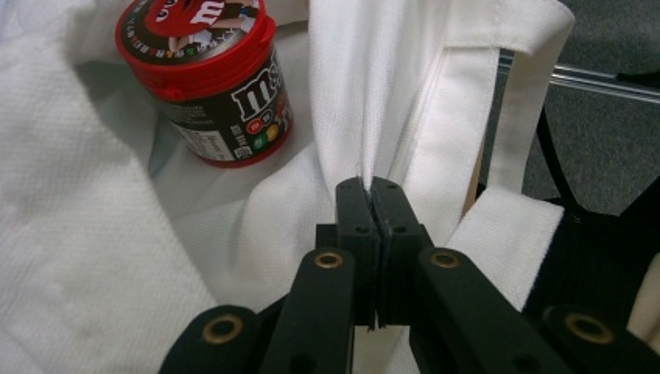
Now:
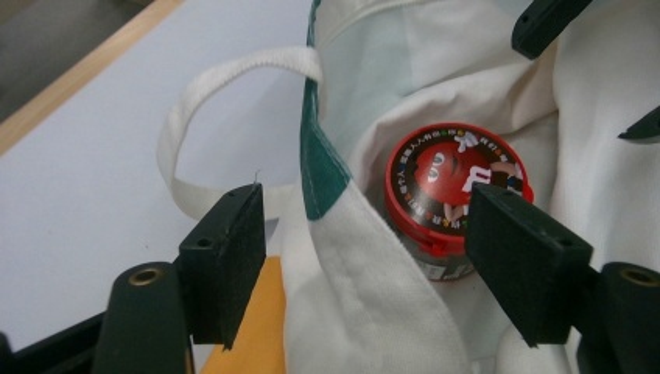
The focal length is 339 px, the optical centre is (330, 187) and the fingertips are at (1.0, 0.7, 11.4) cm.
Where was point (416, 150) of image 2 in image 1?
[149, 1]
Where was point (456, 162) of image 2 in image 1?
[188, 2]
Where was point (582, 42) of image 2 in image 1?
out of view
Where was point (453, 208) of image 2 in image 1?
[178, 39]
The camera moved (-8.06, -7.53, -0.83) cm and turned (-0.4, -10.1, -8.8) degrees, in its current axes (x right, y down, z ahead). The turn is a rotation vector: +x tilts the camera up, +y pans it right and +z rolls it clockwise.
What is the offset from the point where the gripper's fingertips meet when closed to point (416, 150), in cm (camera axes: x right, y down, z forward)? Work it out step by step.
In image 1: (149, 1)
Lens distortion: small
Corrected for the turn = (149, 1) rotated by (0.4, 10.1, 8.8) degrees = (247, -9)
Shift in x = 247 - 416 = -169 px
Pixels from centre = 247 - 330 = -83 px
Depth = (focal length · move right - pixels from centre · move ahead) / shift = (339 · (-8.06) - (-83) · (-0.83)) / (-169) = (-2732.34 - 68.89) / (-169) = -2801.23 / (-169) = 16.6 cm
Right of the camera = (x - centre x) · depth / focal length = (416 - 330) · 16.6 / 339 = 4.2 cm
Down from the camera = (y - centre y) · depth / focal length = (150 - 187) · 16.6 / 339 = -1.8 cm
Offset = (right, down, depth) - fingertips = (4.2, -1.8, 16.6) - (1.0, 0.7, 11.4) = (3.2, -2.5, 5.2) cm
Would closing now pinch that exact spot? no
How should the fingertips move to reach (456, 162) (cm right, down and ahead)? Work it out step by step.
In image 1: (188, 2)
Lens distortion: small
Corrected for the turn = (188, 2) rotated by (0.4, 10.1, 8.8) degrees = (282, -6)
Shift in x = 282 - 456 = -174 px
Pixels from centre = 282 - 330 = -48 px
Depth = (focal length · move right - pixels from centre · move ahead) / shift = (339 · (-8.06) - (-48) · (-0.83)) / (-174) = (-2732.34 - 39.84) / (-174) = -2772.18 / (-174) = 15.9 cm
Right of the camera = (x - centre x) · depth / focal length = (456 - 330) · 15.9 / 339 = 5.9 cm
Down from the camera = (y - centre y) · depth / focal length = (162 - 187) · 15.9 / 339 = -1.2 cm
Offset = (right, down, depth) - fingertips = (5.9, -1.2, 15.9) - (1.0, 0.7, 11.4) = (4.9, -1.9, 4.5) cm
Would closing now pinch that exact spot? no
